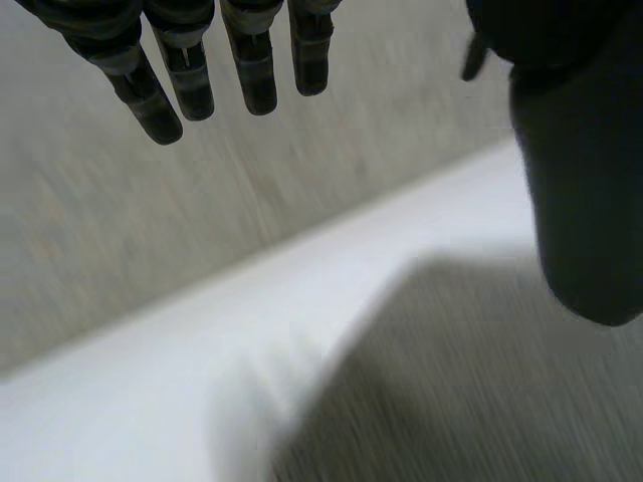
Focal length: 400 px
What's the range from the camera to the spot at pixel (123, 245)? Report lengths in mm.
594 mm

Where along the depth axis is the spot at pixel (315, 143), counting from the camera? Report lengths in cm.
68.7 cm

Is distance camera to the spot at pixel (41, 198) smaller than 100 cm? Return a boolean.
True

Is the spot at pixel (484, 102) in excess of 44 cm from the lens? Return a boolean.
True

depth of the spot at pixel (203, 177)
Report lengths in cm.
62.4 cm

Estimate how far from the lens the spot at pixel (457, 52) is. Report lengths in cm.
77.4 cm

